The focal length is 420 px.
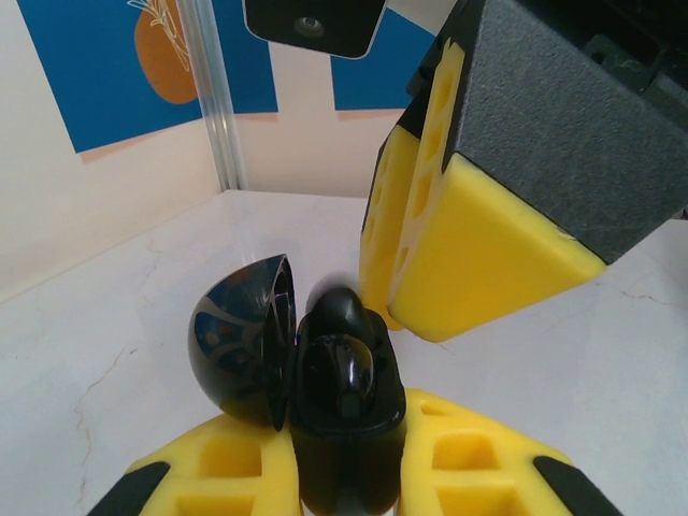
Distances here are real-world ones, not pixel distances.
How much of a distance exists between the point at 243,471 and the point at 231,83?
2.582 feet

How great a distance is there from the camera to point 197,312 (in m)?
0.073

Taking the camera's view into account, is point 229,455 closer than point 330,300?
Yes

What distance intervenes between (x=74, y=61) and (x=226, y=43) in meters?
0.254

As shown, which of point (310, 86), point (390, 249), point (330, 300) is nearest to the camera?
point (330, 300)

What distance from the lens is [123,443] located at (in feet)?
0.921

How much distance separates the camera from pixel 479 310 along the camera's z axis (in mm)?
87

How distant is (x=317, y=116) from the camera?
0.707 m

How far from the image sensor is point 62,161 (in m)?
0.547

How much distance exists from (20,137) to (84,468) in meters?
0.427

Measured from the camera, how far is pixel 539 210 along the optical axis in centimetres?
7.6

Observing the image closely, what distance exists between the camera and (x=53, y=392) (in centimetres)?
33.1

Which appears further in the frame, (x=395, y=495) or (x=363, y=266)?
(x=363, y=266)

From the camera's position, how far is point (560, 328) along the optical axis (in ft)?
1.129

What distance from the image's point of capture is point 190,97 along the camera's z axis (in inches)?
28.74

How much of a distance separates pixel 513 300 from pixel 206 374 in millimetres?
59

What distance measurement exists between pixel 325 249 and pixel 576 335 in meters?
0.288

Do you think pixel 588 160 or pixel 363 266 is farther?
pixel 363 266

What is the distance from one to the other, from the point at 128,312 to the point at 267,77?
469 mm

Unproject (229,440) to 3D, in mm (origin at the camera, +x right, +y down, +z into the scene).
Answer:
(-18, 29, 67)

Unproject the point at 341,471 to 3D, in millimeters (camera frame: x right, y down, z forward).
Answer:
(-1, 34, 67)

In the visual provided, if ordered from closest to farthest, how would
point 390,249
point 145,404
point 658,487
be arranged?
point 390,249, point 658,487, point 145,404

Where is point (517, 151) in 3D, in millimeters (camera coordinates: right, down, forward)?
(31, -19, 76)
